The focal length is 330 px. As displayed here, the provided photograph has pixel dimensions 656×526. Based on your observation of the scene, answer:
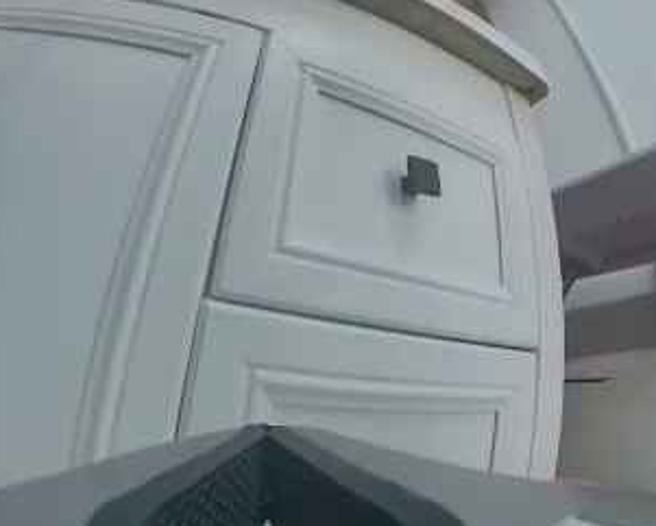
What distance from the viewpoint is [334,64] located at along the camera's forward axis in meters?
0.25

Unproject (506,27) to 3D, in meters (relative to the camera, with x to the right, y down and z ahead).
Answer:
(1.054, -1.314, 1.579)

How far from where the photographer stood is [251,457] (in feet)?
0.30

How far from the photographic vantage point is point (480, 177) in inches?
11.59

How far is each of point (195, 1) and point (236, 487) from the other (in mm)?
325

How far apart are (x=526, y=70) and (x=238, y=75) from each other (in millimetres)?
355

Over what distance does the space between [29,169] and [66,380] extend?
12.8cm

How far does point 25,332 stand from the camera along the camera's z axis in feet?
0.41

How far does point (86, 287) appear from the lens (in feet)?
0.48

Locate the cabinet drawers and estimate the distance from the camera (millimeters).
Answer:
[378, 186], 240 millimeters

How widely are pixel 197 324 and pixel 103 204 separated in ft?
0.29

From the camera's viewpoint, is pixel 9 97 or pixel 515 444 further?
pixel 515 444

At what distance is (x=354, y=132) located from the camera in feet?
0.80

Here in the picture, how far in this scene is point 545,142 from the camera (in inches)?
52.60

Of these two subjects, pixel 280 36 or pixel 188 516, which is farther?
pixel 280 36

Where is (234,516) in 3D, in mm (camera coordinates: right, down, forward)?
(-25, 76, 80)

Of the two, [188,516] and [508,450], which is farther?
[508,450]

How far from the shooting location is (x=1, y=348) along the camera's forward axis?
0.12m
